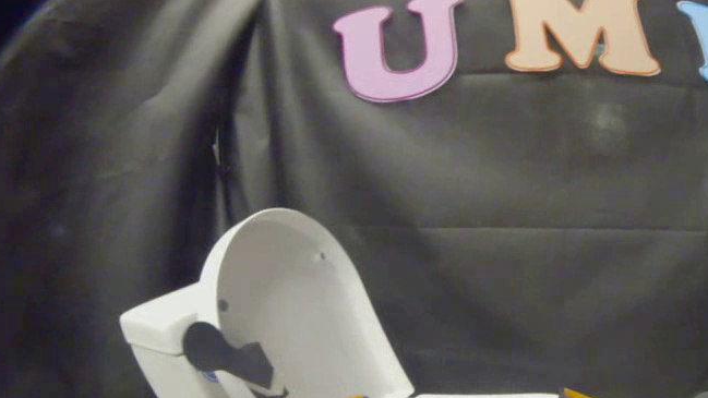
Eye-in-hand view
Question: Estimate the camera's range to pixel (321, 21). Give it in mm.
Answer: 893 mm

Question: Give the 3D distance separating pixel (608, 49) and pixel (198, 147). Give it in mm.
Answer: 923 mm

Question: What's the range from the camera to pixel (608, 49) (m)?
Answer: 0.588 m

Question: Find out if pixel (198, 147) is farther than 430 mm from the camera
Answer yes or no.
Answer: Yes

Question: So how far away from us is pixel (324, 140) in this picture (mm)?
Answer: 866 mm

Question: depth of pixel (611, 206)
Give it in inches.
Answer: 23.3 in

